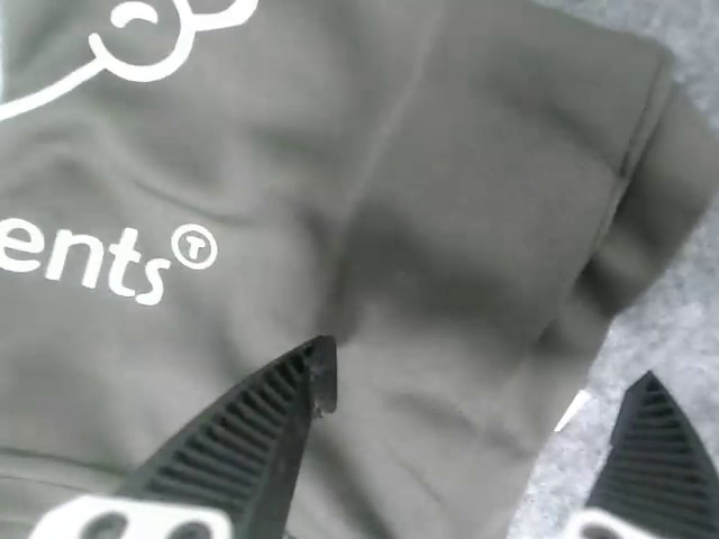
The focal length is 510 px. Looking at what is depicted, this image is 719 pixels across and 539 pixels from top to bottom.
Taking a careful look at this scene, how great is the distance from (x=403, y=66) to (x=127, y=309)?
9.2 cm

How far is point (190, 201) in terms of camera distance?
0.409 ft

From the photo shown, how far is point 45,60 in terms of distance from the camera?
0.390 feet

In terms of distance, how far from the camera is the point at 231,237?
12.7 cm

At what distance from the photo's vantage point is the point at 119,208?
4.98 inches

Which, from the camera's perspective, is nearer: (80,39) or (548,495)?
(80,39)

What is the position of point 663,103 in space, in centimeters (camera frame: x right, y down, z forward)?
(6.7, -3.8, 11.6)

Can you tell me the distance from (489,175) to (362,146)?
1.19 inches

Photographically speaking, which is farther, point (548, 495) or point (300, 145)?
point (548, 495)

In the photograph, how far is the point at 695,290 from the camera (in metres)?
0.125

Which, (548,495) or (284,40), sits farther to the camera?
(548,495)

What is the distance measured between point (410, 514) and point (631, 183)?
0.102 metres

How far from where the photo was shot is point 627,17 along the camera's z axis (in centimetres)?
11.3

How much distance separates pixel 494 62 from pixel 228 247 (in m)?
0.077

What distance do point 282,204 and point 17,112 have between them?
0.067 meters

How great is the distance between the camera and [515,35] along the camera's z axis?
112 mm

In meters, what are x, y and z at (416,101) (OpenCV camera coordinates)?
(0.011, -0.039, 0.116)

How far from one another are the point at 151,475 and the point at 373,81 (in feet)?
0.298

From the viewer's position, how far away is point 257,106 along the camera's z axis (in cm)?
11.8

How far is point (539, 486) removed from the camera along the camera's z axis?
0.466ft

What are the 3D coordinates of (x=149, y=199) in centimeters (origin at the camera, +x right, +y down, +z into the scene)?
(-5.4, -1.7, 12.6)
